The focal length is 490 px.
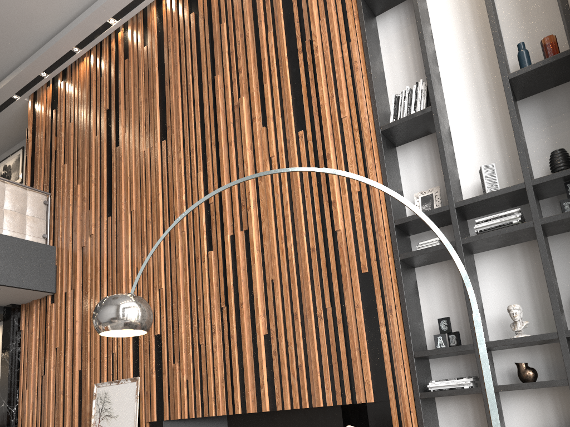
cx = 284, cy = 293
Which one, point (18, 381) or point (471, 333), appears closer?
point (471, 333)

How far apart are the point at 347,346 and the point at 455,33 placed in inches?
109

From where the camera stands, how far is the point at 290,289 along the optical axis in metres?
4.05

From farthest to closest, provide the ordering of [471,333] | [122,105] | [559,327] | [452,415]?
[122,105]
[452,415]
[471,333]
[559,327]

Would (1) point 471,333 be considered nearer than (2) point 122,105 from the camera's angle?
Yes

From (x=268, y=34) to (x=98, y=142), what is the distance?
8.49 feet

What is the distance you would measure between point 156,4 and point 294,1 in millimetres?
2152

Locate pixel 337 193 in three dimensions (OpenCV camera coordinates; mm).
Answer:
(417, -794, 3906)

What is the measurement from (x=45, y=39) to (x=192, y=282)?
13.9 ft

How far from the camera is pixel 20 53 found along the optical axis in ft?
21.5

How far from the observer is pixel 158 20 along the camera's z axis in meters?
5.64

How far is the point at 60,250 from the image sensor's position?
608 centimetres

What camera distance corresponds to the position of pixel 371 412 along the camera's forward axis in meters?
3.52

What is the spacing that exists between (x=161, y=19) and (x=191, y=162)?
201cm

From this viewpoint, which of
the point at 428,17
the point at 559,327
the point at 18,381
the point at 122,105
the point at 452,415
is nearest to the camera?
the point at 559,327

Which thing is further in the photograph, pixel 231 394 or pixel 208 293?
pixel 208 293

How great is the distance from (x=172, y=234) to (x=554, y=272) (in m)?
3.42

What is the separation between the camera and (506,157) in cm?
369

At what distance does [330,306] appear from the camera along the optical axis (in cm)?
379

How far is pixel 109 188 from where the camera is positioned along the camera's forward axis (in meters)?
5.71

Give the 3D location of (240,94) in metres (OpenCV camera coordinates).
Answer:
(-0.43, -1.91, 4.69)

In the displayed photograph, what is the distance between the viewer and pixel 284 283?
13.3ft

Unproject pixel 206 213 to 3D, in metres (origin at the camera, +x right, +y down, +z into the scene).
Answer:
(-0.77, -0.77, 4.74)
